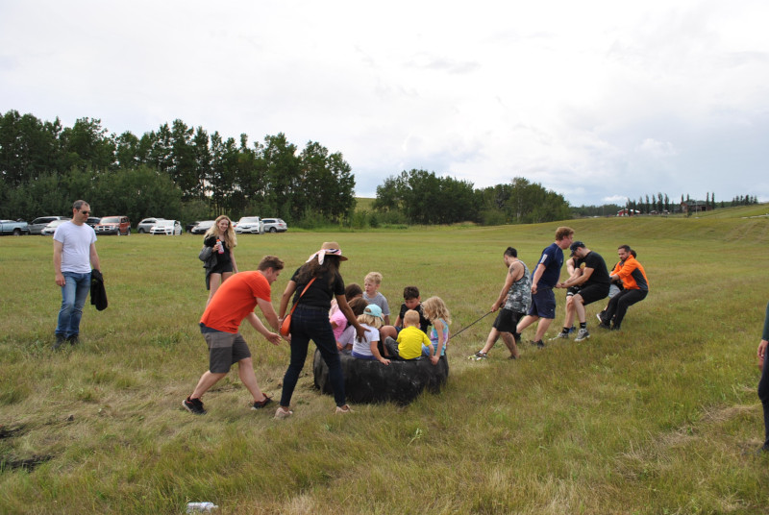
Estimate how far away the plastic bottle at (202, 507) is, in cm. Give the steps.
Edges: (186, 508), (218, 507)
Real span ≈ 22.6 cm
Span in pixels = √((218 − 186)² + (508 − 507)²) = 32 px
Focal length ≈ 460 px
Distance = focal length × real span / span in pixels = 460 × 22.6 / 32 = 324.9 cm
